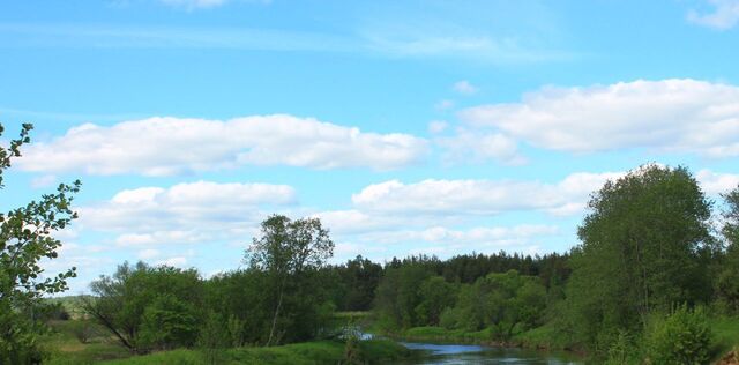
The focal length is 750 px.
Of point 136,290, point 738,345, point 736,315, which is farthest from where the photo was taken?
point 136,290

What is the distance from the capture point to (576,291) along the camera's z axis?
210 ft

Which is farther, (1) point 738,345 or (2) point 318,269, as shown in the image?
(2) point 318,269

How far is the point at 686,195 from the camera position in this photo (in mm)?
65125

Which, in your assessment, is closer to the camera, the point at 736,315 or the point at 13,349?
the point at 13,349

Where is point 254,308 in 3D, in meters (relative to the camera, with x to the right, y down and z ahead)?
(-11.62, 12.78, 75.75)

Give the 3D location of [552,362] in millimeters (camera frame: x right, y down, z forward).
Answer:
(18121, 17778, 74188)

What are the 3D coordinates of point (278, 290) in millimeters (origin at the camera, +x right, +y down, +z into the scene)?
(-9391, 11185, 77625)

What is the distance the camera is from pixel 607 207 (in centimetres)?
6638

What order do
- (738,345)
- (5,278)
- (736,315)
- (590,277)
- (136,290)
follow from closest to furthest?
1. (5,278)
2. (738,345)
3. (736,315)
4. (590,277)
5. (136,290)

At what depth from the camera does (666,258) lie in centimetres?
5603

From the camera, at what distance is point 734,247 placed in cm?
5584

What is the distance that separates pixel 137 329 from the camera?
7162cm

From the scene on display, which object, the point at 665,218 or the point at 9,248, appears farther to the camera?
the point at 665,218

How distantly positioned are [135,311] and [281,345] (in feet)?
47.4

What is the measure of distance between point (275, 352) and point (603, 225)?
29.9 meters

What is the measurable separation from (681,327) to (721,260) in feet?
70.3

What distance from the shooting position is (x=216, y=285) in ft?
253

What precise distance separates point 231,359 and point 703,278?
36449 mm

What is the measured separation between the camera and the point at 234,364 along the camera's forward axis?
180ft

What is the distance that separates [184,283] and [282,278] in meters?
10.1

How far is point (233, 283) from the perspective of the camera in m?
76.8

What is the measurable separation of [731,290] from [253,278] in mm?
44685
